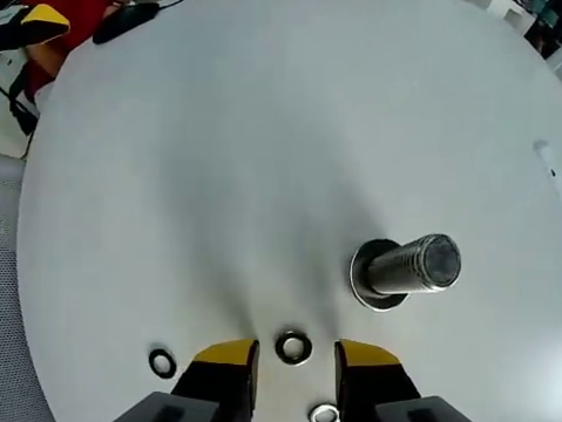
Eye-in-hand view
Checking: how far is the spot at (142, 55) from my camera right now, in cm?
21
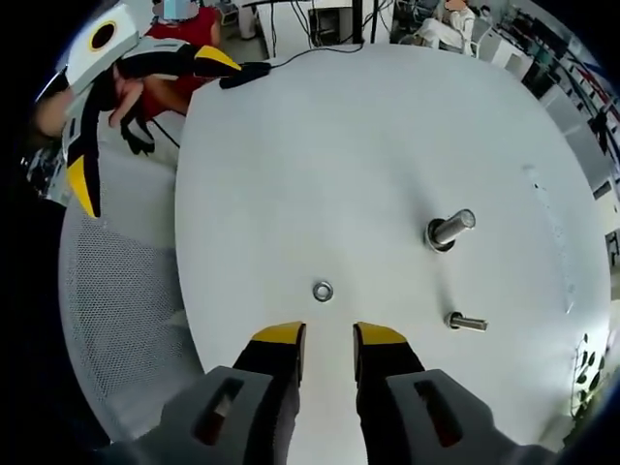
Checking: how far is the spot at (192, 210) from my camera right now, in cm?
24
